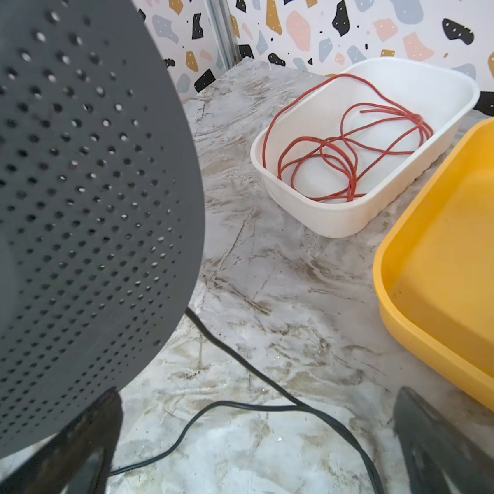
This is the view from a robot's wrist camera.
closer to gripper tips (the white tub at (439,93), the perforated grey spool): the perforated grey spool
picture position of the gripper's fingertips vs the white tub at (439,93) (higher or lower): lower
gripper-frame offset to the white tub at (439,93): right: 8.8 inches, then up: 3.5 inches, then forward: 12.4 inches
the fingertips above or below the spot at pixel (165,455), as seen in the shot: above
